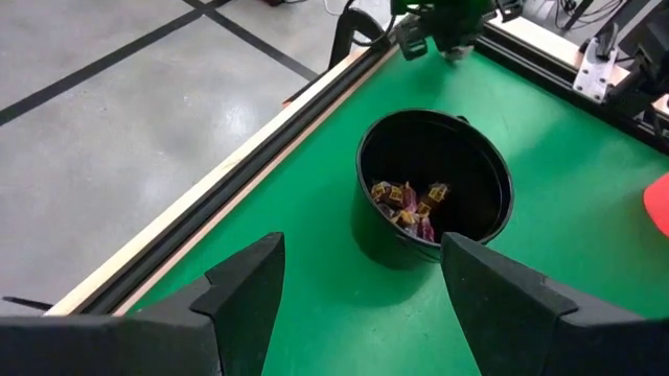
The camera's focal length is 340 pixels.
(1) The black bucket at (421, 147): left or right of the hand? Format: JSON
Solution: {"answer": "right"}
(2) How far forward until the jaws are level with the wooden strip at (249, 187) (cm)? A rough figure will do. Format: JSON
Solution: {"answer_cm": 27}
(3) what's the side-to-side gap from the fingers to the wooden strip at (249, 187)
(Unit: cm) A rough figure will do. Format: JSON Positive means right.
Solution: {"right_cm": -11}
